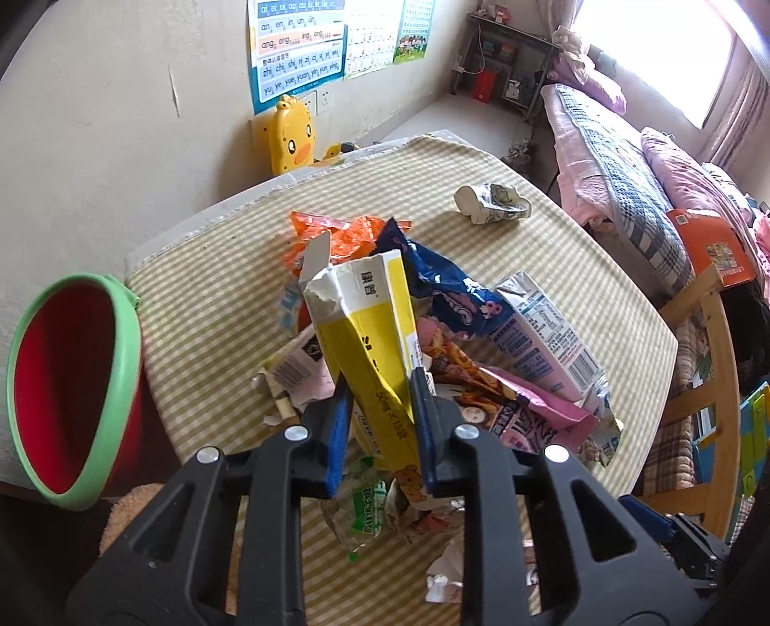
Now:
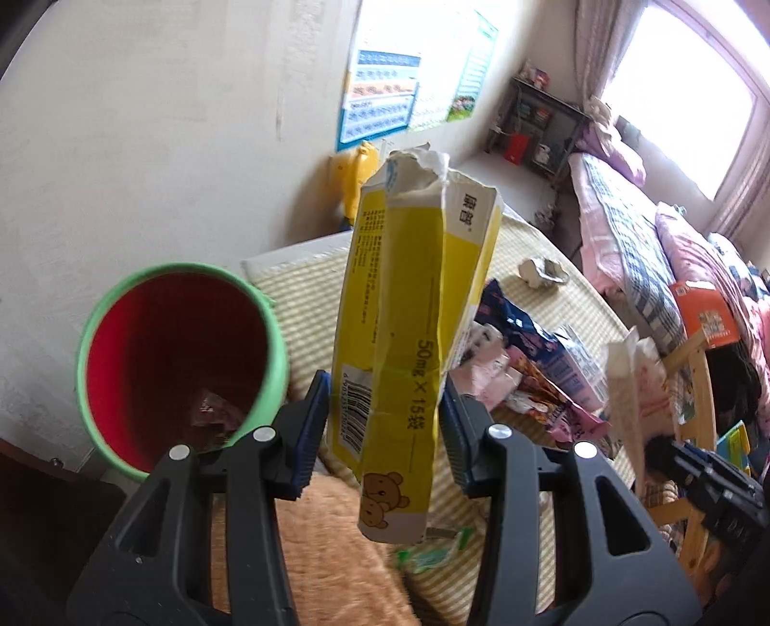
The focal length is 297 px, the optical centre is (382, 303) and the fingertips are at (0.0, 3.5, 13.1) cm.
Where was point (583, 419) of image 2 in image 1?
[551, 418]
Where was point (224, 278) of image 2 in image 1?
[92, 283]
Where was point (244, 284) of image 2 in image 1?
[108, 284]
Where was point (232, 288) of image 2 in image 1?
[101, 292]
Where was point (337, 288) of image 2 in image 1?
[204, 269]
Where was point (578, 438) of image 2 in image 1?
[548, 441]
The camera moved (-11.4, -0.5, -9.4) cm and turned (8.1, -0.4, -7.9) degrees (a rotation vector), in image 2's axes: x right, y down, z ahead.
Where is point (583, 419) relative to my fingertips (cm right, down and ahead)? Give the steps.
Same point in image 1: (551, 418)
Lens distortion: too large to triangulate
Depth by eye ≈ 24.0 cm
Right of the camera ≈ 21.0 cm
Down from the camera ≈ 12.1 cm
Offset = (right, down, depth) - fingertips = (21.0, 12.1, 24.0) - (0.0, 3.5, 13.1) = (21.0, 8.6, 10.9) cm
Would the fingertips close on that exact spot? no
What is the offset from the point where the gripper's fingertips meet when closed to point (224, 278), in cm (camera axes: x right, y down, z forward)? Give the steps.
Same point in image 1: (92, 283)
Lens distortion: too large to triangulate
Depth by eye ≈ 29.1 cm
Right of the camera ≈ -17.4 cm
Down from the camera ≈ -2.7 cm
Offset = (right, down, depth) - fingertips = (-17.4, -2.7, 29.1) - (0.0, 3.5, 13.1) = (-17.4, -6.2, 16.0) cm
Would the fingertips close on that exact spot? no
